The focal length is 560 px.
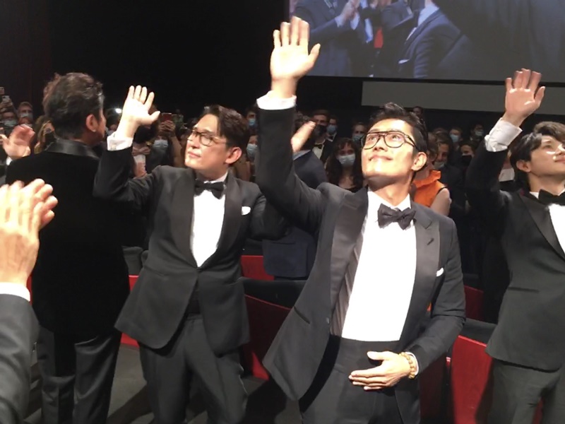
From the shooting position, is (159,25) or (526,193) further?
(159,25)

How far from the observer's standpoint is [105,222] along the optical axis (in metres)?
2.10

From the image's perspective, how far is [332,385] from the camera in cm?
159

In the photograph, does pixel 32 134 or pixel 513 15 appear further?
pixel 513 15

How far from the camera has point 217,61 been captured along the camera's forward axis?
9.22 metres

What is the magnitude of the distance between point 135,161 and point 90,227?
6.04 feet

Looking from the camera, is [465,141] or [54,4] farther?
[54,4]

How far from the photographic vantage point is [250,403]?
2973 millimetres

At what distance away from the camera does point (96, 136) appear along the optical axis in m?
2.12

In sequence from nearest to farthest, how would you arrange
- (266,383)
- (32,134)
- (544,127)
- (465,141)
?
(544,127) < (32,134) < (266,383) < (465,141)

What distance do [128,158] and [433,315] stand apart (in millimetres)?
1116

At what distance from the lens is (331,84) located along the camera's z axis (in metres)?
8.23

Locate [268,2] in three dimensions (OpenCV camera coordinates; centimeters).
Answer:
(-21, -319, 852)

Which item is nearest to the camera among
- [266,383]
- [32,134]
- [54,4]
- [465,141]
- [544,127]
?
[544,127]

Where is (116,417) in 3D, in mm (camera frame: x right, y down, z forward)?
(-832, 1034, 2805)

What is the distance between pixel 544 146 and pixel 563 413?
3.04 ft

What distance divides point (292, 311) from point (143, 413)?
1.55 m

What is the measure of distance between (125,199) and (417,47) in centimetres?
596

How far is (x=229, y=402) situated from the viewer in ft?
6.66

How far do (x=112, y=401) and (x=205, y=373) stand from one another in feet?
3.96

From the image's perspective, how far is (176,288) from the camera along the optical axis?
2.00 m

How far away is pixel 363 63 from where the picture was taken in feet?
24.6

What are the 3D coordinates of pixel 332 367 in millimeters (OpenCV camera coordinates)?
(144, 443, 1597)
